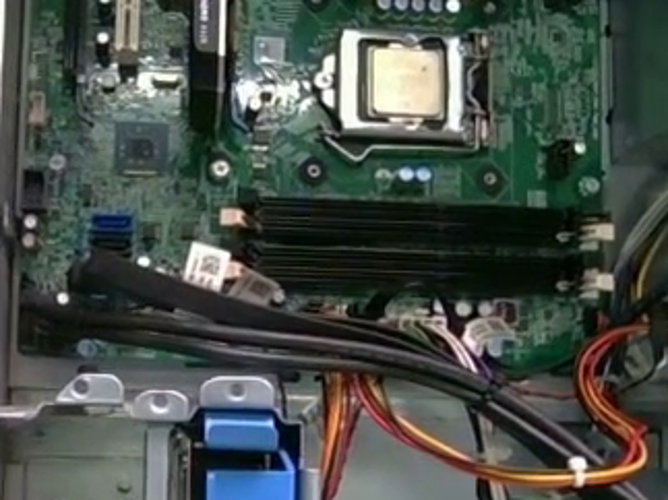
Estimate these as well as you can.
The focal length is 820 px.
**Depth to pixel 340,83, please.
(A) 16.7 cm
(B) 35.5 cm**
B

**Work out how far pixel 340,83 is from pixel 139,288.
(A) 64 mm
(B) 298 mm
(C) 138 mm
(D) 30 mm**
C

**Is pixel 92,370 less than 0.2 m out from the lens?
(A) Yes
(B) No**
B

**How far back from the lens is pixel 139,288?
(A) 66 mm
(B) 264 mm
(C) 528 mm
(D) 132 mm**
B

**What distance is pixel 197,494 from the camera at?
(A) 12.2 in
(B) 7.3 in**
B

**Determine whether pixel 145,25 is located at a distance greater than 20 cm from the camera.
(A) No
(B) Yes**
B

